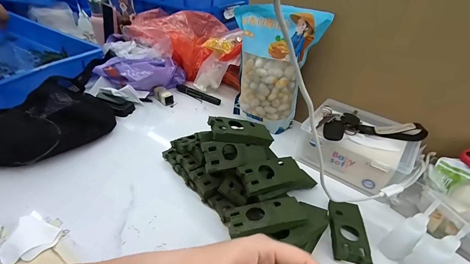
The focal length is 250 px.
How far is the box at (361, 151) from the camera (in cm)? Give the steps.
Edges: (300, 127), (418, 164)
True size across the line of sight ≈ 22.9 cm
Size in pixels = sqrt((418 - 300)^2 + (164 - 127)^2) = 124 px
Distance = focal length * true size / size in pixels = 250 * 22.9 / 124 = 46.2 cm
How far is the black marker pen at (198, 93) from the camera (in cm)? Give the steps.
Edges: (176, 86), (220, 103)
True size across the line of sight ≈ 13.0 cm
Size in pixels = sqrt((220 - 176)^2 + (103 - 86)^2) = 47 px
Distance = focal length * true size / size in pixels = 250 * 13.0 / 47 = 69.1 cm
